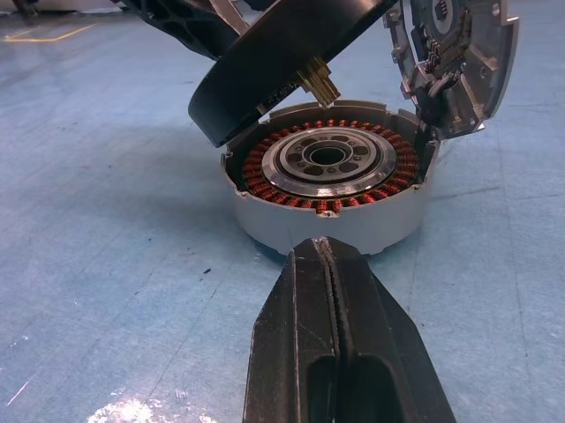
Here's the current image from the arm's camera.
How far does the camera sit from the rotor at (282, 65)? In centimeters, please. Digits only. 10.6
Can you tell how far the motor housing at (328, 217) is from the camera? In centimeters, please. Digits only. 12.2
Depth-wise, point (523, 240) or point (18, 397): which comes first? point (18, 397)
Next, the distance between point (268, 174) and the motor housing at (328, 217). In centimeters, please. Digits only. 3.8
